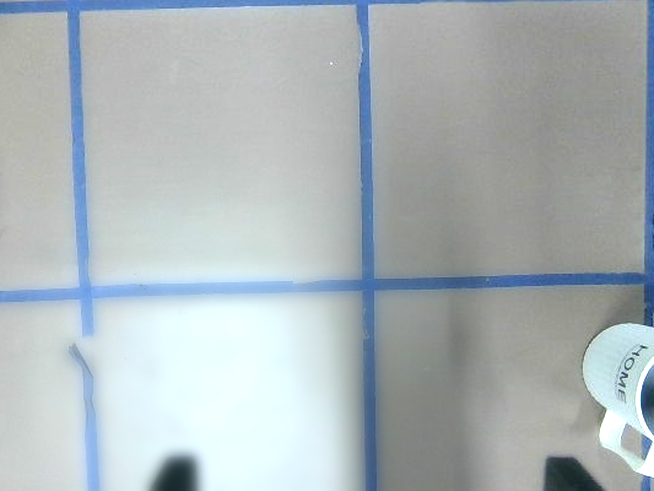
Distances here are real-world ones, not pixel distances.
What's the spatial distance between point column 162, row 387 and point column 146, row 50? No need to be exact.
28 cm
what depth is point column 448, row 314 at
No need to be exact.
48 cm
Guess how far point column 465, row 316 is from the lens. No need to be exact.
48 cm
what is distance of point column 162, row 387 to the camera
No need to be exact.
48 cm
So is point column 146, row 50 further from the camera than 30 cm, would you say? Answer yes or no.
Yes
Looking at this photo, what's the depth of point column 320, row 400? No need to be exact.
48 cm
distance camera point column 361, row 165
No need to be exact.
48 cm
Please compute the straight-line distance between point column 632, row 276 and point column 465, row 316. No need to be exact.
15 cm
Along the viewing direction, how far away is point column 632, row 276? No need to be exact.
49 cm
